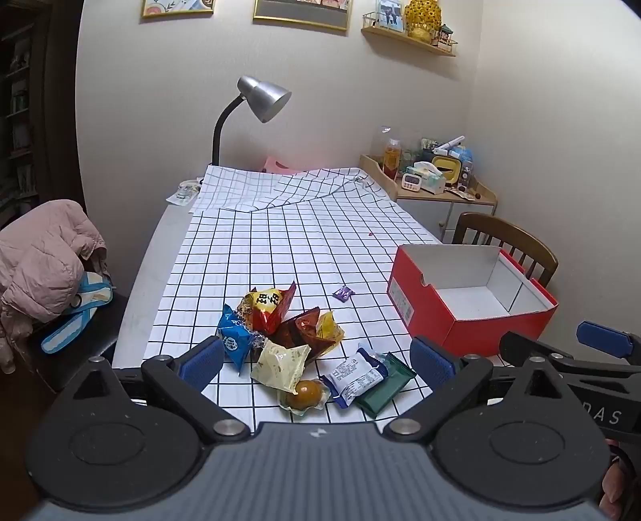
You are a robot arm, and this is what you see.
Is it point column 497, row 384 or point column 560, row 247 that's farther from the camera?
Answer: point column 560, row 247
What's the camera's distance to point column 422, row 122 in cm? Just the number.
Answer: 128.0
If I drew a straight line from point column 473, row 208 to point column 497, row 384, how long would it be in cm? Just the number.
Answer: 134.1
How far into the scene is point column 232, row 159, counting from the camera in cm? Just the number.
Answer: 116.1
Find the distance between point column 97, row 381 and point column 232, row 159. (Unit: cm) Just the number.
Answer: 122.6
